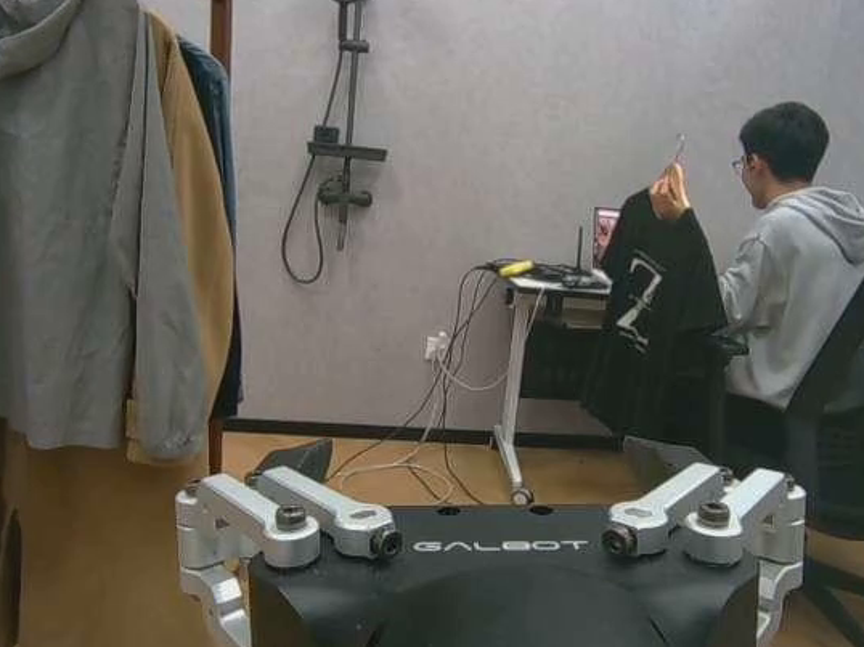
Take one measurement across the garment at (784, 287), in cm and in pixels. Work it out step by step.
Actual size ≈ 53.2 cm
Edge pixels: (727, 383), (841, 193)
Apparent size = √((841 - 727)² + (383 - 193)²) = 222 px
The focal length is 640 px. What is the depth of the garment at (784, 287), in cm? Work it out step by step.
Distance = focal length · actual size / apparent size = 640 · 53.2 / 222 = 153.4 cm
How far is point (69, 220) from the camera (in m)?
0.85
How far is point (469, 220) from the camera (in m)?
2.44
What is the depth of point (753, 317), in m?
1.54
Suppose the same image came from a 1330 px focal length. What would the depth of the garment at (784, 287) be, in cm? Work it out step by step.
Distance = focal length · actual size / apparent size = 1330 · 53.2 / 222 = 318.7 cm
